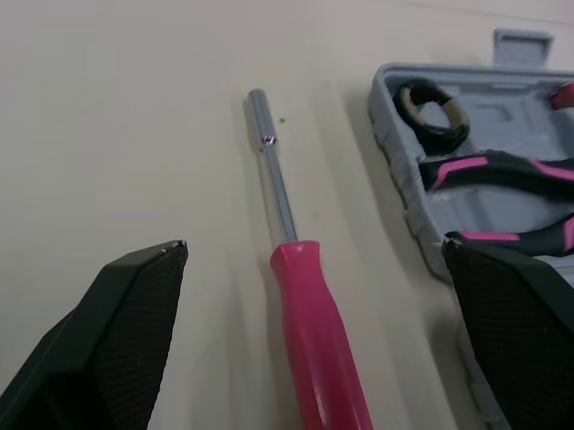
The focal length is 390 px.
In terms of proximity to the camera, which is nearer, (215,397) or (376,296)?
(215,397)

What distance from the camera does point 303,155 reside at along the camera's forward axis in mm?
191

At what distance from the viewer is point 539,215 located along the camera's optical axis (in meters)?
0.185

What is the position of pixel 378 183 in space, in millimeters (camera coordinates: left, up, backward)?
(-44, 15, -191)

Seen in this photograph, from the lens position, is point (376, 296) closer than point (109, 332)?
No

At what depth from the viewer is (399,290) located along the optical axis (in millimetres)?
164

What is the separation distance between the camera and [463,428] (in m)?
0.141

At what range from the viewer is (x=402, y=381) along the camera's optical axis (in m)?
0.145

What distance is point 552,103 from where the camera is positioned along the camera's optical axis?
0.233 meters

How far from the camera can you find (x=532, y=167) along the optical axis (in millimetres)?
182

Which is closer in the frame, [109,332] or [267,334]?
[109,332]

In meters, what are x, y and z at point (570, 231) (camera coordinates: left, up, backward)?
(-0.122, -0.007, -0.167)

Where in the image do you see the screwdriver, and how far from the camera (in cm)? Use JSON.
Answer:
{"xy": [303, 278], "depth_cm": 14.1}

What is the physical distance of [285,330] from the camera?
0.444 ft

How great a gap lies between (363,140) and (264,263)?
0.088 metres

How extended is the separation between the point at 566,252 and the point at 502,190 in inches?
1.53

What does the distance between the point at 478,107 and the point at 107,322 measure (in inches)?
8.69

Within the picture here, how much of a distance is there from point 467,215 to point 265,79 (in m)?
0.124
